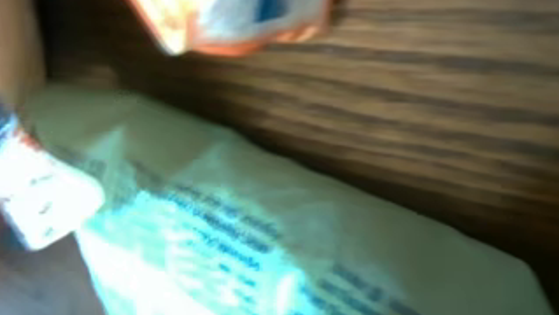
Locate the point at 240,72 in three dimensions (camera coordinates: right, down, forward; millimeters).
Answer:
(-6, -15, 105)

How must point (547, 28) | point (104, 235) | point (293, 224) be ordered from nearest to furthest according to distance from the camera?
point (547, 28)
point (293, 224)
point (104, 235)

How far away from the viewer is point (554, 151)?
0.07 m

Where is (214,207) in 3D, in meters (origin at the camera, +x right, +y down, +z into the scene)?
(-0.009, 0.008, 0.090)

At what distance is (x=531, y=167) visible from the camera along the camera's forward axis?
0.222ft

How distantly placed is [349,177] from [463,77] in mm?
29

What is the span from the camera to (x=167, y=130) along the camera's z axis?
4.27 inches

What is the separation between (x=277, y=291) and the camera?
0.08m

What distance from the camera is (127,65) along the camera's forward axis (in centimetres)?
13.4

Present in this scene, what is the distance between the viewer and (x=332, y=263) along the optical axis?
7.5 cm

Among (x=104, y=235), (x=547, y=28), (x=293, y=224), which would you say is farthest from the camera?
(x=104, y=235)

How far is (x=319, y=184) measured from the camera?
0.09m

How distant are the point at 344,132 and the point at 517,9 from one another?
35mm

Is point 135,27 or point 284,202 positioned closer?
point 284,202

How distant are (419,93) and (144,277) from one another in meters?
0.06

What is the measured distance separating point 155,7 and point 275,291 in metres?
0.04

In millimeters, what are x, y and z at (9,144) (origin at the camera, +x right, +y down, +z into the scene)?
(-34, -2, 81)

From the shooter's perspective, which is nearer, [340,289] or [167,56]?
[340,289]

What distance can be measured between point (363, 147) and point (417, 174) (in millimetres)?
10

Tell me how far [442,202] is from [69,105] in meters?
0.08

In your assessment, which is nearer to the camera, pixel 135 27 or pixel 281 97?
pixel 281 97

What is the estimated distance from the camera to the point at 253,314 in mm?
83

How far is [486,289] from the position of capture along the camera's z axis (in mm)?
67
